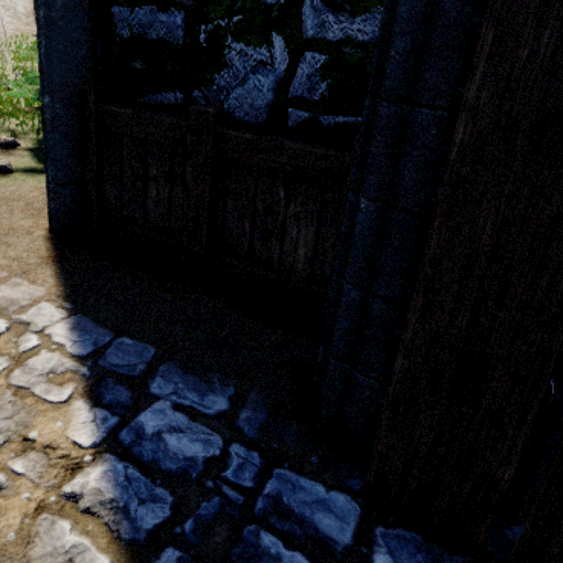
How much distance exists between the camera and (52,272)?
10.3 ft

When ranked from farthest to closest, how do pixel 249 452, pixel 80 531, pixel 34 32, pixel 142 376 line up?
pixel 34 32
pixel 142 376
pixel 249 452
pixel 80 531

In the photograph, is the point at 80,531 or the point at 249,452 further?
the point at 249,452

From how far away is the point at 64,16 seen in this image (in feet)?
9.06

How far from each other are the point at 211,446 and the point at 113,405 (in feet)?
1.62

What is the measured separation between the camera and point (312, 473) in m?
2.15

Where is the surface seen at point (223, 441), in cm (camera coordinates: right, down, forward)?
(-27, 67, 221)

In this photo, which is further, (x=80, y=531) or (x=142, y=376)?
(x=142, y=376)

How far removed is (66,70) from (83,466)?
7.88ft

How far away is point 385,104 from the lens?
1.62 m

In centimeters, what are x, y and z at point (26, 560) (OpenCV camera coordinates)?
(-84, 90, 166)

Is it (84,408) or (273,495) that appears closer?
(273,495)

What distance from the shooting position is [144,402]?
2.32m

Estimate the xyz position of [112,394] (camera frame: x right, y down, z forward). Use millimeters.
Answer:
(-810, 520, 2323)

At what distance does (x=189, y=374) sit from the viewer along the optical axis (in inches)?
99.3

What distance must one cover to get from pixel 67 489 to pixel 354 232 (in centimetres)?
145

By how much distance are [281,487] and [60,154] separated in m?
2.55

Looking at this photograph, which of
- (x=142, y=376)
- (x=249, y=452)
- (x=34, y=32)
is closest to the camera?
(x=249, y=452)

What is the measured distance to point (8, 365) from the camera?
2.36 meters

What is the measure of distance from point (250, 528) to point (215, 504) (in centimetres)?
15

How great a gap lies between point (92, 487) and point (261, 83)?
2144 millimetres

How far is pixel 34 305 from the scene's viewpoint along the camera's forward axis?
2.79 meters

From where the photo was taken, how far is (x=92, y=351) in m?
2.54
